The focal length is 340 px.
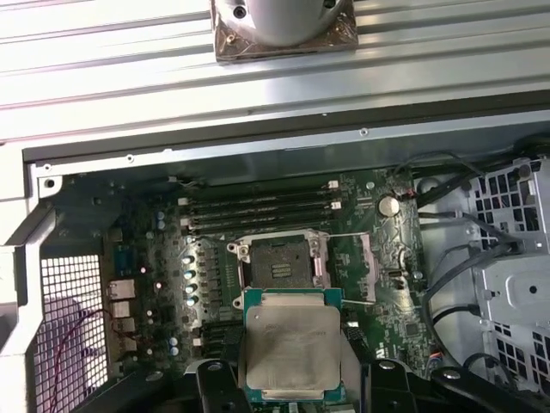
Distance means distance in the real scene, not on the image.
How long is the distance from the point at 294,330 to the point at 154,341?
229 millimetres

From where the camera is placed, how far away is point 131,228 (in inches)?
13.60

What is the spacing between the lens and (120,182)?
28.5 centimetres

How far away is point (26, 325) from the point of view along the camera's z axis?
0.671 ft

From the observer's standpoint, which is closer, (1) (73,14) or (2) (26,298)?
(2) (26,298)

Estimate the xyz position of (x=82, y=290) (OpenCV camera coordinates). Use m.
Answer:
(-0.156, 0.065, 0.277)

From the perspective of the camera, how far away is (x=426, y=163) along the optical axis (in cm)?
35.1

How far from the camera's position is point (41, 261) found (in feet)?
0.770

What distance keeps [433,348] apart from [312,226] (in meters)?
0.167

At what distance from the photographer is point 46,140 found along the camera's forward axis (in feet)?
1.237

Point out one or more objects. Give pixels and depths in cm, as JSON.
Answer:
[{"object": "cpu", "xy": [291, 348], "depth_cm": 15.5}]

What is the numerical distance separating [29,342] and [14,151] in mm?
114

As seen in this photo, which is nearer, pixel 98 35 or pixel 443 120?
pixel 443 120

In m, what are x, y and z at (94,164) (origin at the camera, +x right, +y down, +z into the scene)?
(-0.105, -0.027, 0.200)

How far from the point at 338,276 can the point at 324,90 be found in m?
0.202

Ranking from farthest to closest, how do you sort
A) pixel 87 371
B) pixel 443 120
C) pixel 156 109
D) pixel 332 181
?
pixel 156 109 → pixel 332 181 → pixel 87 371 → pixel 443 120

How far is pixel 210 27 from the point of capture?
38.8 cm

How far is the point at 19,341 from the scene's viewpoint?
20.0 centimetres
